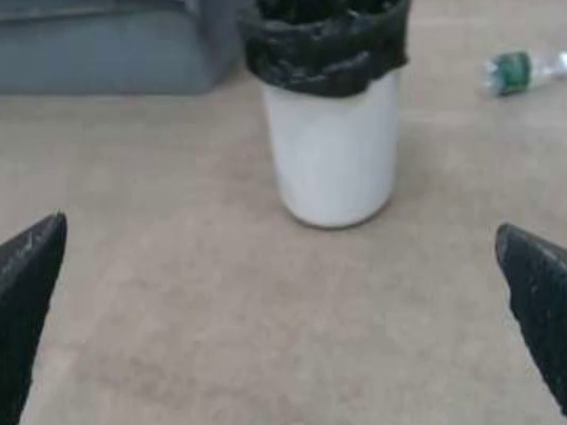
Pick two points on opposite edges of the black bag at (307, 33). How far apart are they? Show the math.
Real size ≈ 23.7 cm
Endpoints: (240, 33), (406, 33)
Size in the image = 406 - 240 = 166 px
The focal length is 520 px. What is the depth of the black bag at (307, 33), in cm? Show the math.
Depth = focal length * real size / size in the image = 520 * 23.7 / 166 = 74.2 cm
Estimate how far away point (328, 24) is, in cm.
70.0
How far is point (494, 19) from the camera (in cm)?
128.4
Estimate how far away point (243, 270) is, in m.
0.813
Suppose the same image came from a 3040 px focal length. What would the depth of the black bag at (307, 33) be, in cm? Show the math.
Depth = focal length * real size / size in the image = 3040 * 23.7 / 166 = 434.0 cm
